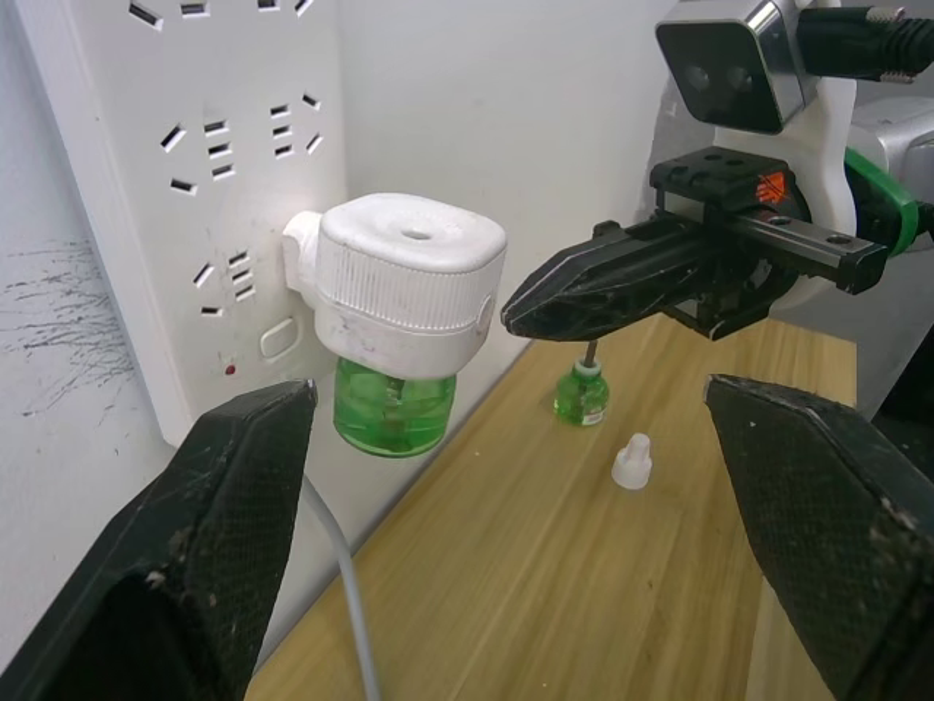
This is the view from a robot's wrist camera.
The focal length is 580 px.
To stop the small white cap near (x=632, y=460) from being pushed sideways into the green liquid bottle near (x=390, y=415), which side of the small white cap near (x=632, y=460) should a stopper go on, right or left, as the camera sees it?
left
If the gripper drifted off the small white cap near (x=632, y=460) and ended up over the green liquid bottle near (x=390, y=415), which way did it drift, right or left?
left
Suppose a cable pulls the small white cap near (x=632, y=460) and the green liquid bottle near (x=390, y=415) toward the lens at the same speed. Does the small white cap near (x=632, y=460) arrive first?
no
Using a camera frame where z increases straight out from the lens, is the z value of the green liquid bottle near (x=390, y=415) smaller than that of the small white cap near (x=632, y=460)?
yes
